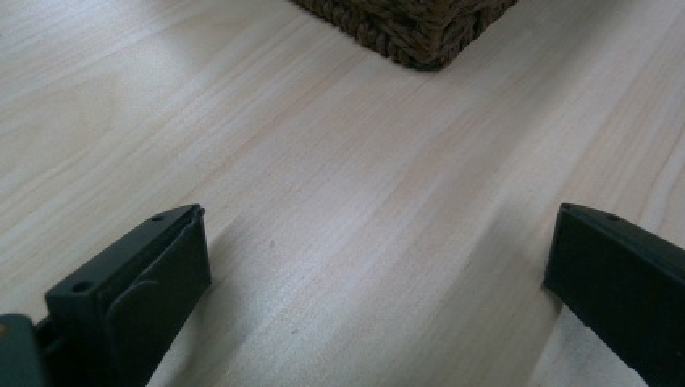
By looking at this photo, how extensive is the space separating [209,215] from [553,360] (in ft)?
0.433

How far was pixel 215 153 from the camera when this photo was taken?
0.151 metres

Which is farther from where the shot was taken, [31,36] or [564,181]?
[31,36]

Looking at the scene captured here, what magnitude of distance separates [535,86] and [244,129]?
13.6cm

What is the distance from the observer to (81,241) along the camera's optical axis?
0.445ft

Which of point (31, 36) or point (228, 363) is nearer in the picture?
point (228, 363)

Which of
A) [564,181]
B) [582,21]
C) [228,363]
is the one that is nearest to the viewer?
[228,363]

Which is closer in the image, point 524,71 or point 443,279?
point 443,279

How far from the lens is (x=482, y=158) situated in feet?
0.479

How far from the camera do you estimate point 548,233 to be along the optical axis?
0.429 ft

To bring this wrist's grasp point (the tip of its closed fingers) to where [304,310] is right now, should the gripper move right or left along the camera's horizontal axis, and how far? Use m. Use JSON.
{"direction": "left", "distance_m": 0.023}

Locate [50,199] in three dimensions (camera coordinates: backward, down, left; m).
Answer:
(-0.144, 0.002, 0.121)

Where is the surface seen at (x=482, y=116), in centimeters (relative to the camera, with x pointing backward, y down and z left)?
(-15.6, -3.4, -6.2)

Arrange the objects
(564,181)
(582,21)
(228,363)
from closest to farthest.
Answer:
(228,363)
(564,181)
(582,21)

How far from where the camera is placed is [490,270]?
0.413 feet

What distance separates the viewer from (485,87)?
0.163m

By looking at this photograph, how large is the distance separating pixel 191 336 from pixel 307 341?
1.56 inches

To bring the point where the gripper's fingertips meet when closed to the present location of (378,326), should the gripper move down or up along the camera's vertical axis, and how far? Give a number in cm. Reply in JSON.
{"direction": "down", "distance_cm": 3.8}

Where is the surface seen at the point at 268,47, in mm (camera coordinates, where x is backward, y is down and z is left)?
(-178, -75, 38)

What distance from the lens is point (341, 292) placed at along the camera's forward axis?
0.406 ft

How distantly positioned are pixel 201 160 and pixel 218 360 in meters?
0.080

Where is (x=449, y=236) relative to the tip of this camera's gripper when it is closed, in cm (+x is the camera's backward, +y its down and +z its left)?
(-1.8, 0.9, -3.1)

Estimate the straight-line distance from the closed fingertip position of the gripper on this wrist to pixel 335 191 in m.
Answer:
0.032

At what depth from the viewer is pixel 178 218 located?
0.083 metres

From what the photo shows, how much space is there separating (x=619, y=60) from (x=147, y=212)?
22.6cm

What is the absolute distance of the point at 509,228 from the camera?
0.132 metres

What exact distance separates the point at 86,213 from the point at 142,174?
0.085 ft
